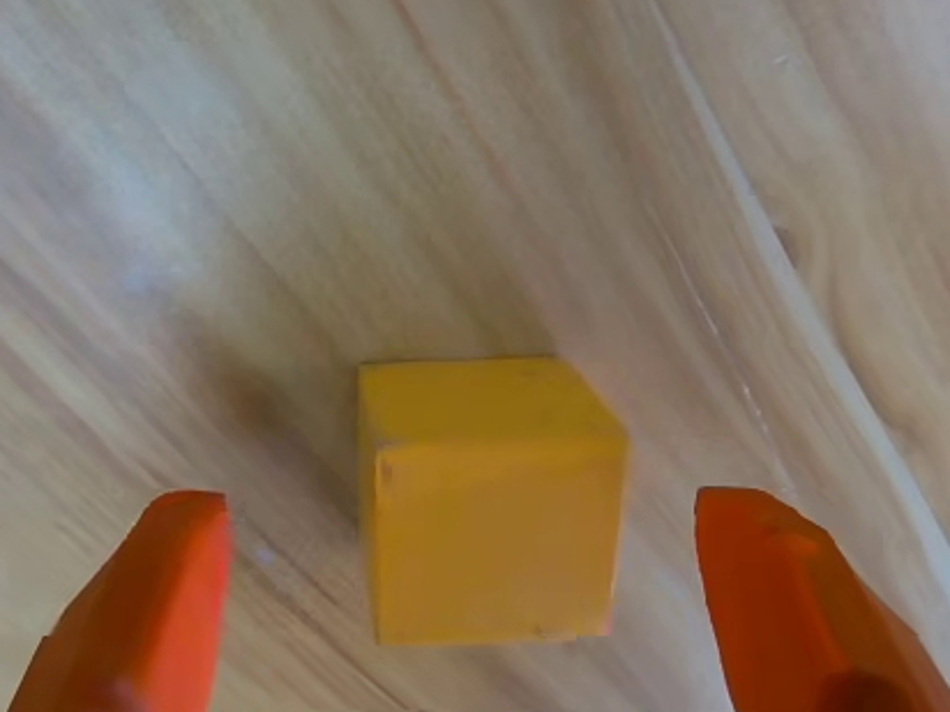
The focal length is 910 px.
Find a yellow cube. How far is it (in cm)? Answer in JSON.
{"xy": [492, 457], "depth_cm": 13.6}
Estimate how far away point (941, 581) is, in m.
0.212
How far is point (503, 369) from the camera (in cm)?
16.6
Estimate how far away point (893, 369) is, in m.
0.185
